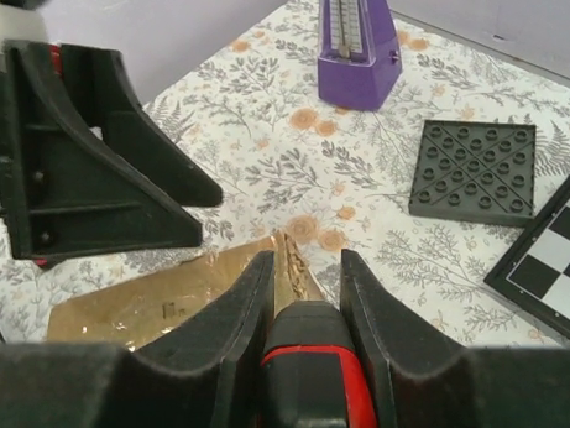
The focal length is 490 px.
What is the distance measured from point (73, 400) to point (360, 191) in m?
0.558

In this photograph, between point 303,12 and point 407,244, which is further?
point 303,12

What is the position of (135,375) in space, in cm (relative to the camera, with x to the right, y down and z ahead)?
(-1.3, 1.4, 4.2)

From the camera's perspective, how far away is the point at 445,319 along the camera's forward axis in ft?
1.535

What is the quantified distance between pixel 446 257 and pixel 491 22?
0.372 m

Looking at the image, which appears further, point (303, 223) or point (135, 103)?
point (303, 223)

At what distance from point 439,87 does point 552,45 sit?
15.3 cm

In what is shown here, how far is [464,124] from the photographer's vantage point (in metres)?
0.567

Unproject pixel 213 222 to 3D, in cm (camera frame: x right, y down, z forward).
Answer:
(-8.8, 1.0, 61.2)

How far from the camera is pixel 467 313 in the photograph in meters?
0.465

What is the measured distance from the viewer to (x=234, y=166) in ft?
2.154

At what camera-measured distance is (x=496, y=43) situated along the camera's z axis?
66.9 centimetres

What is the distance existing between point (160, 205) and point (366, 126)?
1.447 feet

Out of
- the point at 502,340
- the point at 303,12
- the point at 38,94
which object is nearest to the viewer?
the point at 38,94

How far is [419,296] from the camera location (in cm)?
48.7

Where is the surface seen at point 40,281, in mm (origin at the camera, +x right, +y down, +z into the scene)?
(-307, 84, 630)

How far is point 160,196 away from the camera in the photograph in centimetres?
24.2

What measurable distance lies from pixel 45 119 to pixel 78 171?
0.027 metres

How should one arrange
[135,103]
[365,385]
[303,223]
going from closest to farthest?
1. [365,385]
2. [135,103]
3. [303,223]

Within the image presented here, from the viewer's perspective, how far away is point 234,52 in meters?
0.807

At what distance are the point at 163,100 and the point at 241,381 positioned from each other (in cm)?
75.5

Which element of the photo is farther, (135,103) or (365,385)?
(135,103)

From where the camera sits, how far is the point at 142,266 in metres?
0.601
